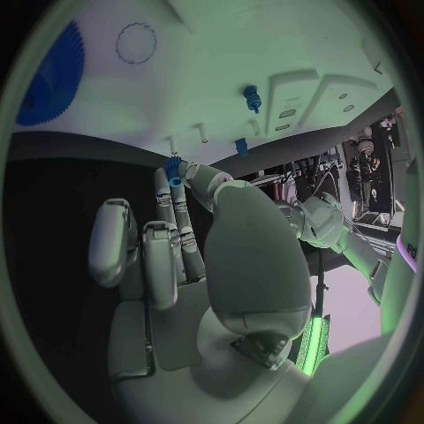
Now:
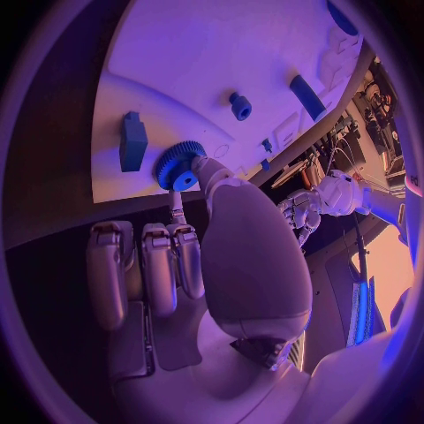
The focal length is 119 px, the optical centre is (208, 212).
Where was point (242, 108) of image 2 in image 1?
moved
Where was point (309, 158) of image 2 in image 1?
[286, 175]
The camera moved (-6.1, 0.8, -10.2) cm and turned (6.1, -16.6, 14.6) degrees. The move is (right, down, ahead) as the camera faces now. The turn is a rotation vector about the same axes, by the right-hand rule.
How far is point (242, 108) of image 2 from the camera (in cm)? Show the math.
Match in image 1: it moved, so can't triangulate
Depth: about 6.5 cm
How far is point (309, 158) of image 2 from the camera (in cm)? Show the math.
Match in image 1: (286, 175)
Lens distortion: too large to triangulate
Depth: about 108.6 cm
